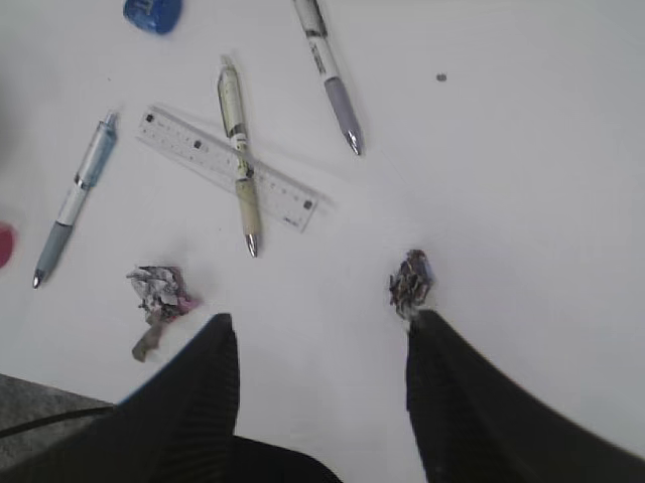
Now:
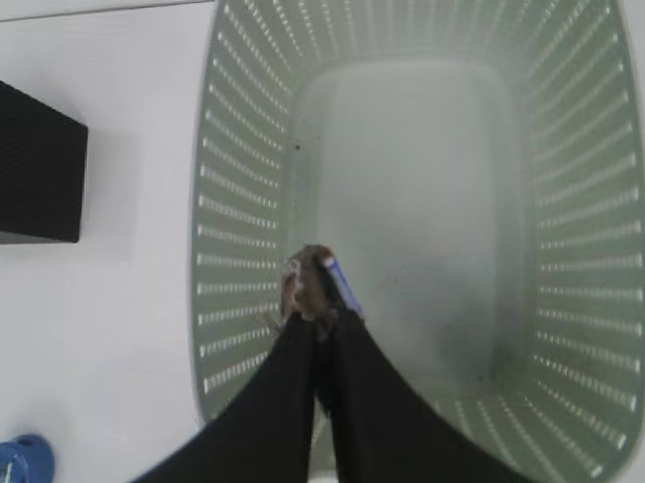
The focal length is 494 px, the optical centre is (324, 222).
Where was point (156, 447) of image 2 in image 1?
out of view
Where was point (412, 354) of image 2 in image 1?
out of view
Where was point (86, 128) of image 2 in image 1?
out of view
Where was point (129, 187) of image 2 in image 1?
out of view
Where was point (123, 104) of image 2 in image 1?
out of view
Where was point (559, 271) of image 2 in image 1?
out of view
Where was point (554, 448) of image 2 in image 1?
out of view
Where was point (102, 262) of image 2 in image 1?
out of view
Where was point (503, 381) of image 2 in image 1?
out of view
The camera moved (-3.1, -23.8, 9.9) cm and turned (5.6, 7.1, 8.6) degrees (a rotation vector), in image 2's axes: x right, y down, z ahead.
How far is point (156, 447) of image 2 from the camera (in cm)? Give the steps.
Match in image 1: out of view, so can't triangulate
Depth by eye ≈ 26.4 cm
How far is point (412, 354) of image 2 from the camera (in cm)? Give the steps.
Match in image 1: out of view, so can't triangulate
Depth by eye ≈ 24.9 cm
